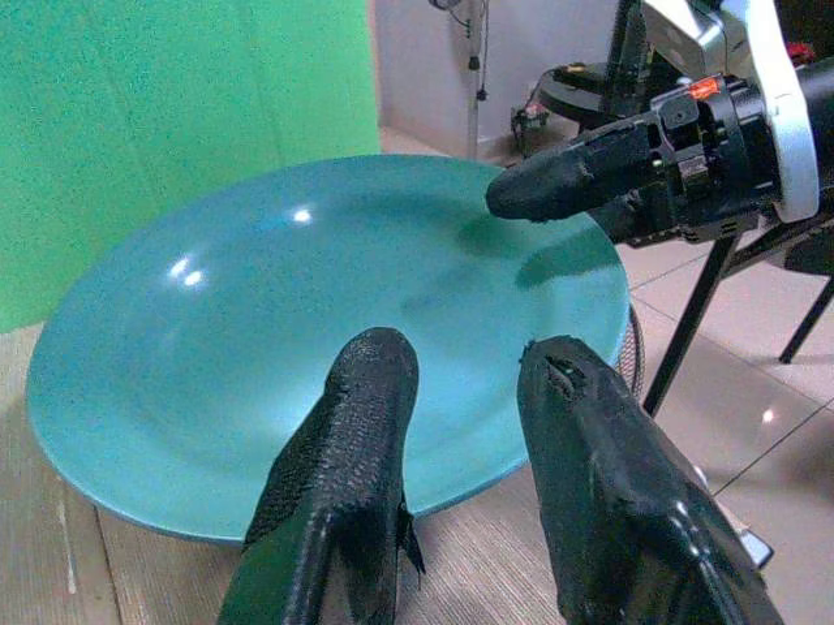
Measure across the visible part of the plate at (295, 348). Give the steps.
True span ~ 21.7 cm
Edge pixels: (28, 389), (627, 299)
Apparent span = sqrt((627 - 28)**2 + (389 - 299)**2) = 606 px
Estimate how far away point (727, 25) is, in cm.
19.5
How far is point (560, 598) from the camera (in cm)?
7.6
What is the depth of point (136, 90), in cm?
29.8
